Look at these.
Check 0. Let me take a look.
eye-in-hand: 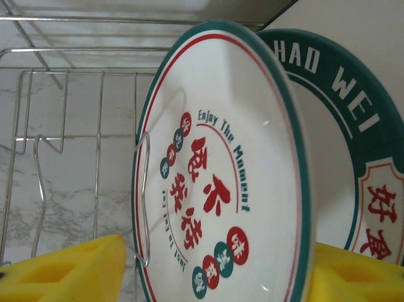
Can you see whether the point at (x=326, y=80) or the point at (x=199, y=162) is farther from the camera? point at (x=199, y=162)
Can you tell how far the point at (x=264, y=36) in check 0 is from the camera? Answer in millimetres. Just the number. 133
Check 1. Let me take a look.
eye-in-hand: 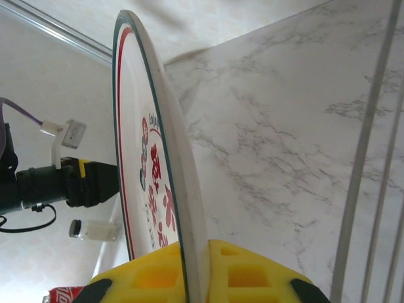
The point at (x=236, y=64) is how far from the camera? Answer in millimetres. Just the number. 488
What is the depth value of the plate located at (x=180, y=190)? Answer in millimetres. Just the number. 64
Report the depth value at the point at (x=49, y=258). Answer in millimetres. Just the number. 689
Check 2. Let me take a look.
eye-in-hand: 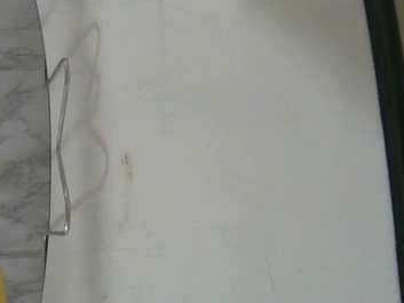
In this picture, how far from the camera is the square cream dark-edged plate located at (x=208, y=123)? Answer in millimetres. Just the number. 135
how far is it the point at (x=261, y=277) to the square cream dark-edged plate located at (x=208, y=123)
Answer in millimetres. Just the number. 46
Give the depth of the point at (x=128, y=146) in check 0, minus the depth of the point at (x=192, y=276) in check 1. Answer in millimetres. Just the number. 181
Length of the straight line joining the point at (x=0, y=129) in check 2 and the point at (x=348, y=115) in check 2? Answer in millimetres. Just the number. 246
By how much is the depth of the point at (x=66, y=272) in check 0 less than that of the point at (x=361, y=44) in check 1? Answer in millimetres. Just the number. 243
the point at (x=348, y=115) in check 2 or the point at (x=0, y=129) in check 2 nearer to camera point at (x=348, y=115) in check 2
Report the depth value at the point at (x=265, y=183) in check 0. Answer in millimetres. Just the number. 101
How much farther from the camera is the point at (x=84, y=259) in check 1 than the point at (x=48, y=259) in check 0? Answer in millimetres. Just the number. 672
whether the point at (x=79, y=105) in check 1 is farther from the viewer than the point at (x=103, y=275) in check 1 Yep.
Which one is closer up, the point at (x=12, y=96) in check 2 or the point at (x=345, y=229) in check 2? point at (x=345, y=229) in check 2
